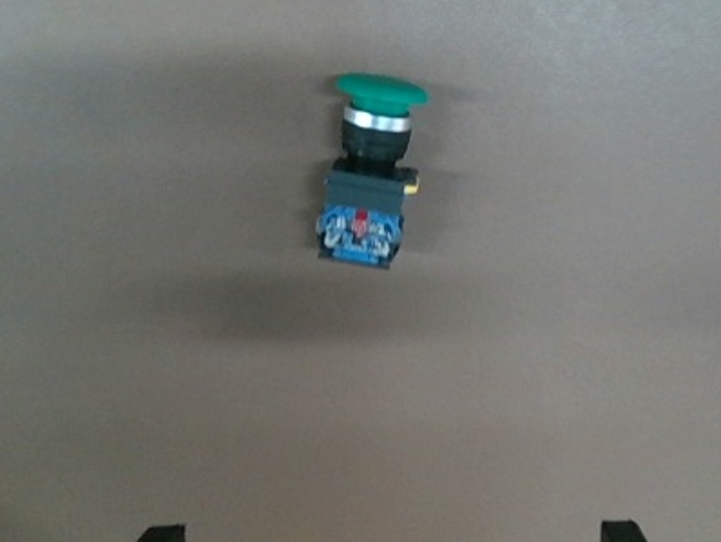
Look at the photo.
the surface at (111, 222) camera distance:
0.342 m.
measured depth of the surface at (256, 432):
0.370 m.
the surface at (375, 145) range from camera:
0.289 m.
